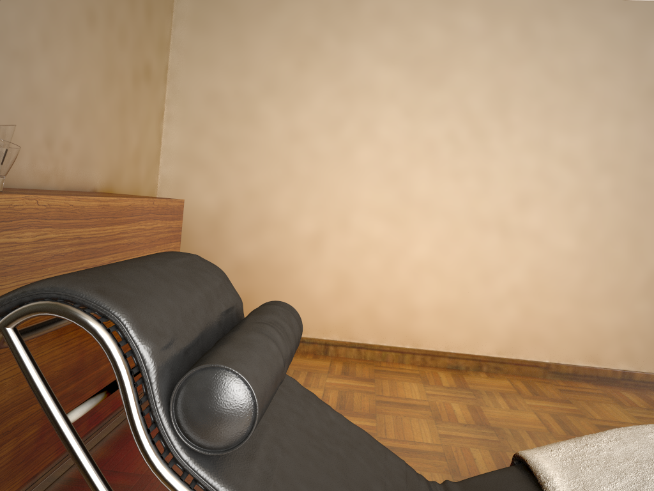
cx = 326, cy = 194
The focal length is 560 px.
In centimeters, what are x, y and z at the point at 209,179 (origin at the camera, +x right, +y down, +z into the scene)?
(-74, -10, 356)

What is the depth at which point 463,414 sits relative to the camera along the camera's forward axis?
2667mm

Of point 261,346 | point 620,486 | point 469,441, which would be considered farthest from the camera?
point 469,441

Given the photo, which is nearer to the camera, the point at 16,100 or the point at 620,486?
the point at 620,486

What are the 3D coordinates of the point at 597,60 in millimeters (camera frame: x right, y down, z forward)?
(1634, -810, 3408)

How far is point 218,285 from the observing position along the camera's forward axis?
1230 millimetres

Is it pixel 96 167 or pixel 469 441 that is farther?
pixel 96 167

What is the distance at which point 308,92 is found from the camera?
11.6 ft

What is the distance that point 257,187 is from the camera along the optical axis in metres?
3.54

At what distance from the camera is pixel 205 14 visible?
3.58 meters

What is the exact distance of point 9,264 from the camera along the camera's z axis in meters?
1.44

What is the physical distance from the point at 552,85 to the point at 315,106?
1.45m

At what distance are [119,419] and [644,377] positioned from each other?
294 centimetres

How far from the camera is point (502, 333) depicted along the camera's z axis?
135 inches

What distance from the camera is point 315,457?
1052 mm

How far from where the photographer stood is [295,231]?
3.52 metres

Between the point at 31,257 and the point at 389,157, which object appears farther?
the point at 389,157

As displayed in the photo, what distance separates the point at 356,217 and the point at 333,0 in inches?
53.5

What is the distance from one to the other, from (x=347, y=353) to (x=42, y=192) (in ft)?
7.21

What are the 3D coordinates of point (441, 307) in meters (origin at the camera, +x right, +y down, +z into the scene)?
(0.70, 0.69, 3.44)

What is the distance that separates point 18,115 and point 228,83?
62.5 inches

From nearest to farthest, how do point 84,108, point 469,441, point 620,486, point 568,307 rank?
point 620,486, point 469,441, point 84,108, point 568,307

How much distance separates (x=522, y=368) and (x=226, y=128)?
2338 mm
